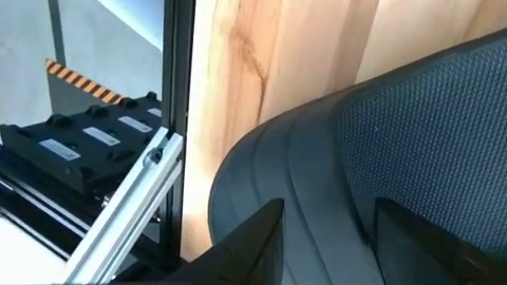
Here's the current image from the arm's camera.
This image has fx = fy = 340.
Query: vertical distance from gripper axis to the dotted footbed located at (485, 143) (tool frame)?
Result: Up 1 in
Query: The dotted footbed located at (485, 143) — depth?
Result: 4 in
